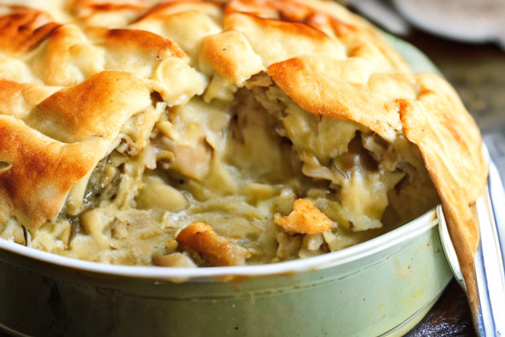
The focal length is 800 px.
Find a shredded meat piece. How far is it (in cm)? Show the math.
Pixel: (212, 245)
Opposite edges: (181, 231), (244, 261)
Size in the image = √((244 − 181)² + (261 − 231)²) = 70 px
Physical size ≈ 3.2 cm
Distance = focal length × physical size / size in the image = 800 × 3.2 / 70 = 36.6 cm
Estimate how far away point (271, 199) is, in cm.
39.2
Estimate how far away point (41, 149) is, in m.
0.343
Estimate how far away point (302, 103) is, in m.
0.364
